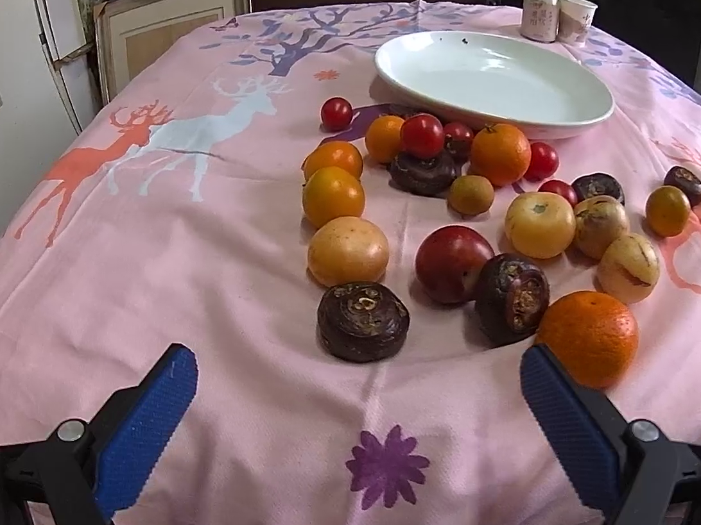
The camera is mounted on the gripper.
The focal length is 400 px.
To get the white plate at [472, 77] more centred, should the arm rotate the camera a bit left?
(1) no
(2) yes
1

A curtain is lowered over the photo from its top edge. Which of the small orange at [382, 141] or the dark brown fruit at [361, 320] gets covered first?
(1) the dark brown fruit
(2) the small orange
2

